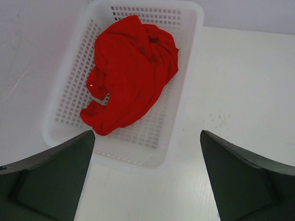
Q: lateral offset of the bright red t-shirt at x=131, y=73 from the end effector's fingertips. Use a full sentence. Laterally, the bright red t-shirt at x=131, y=73 lies away from the gripper tips by 3.6 cm to the left.
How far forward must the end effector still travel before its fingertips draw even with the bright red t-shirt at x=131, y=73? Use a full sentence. In the gripper's forward direction, the gap from the tips to the bright red t-shirt at x=131, y=73 measures 23.3 cm.
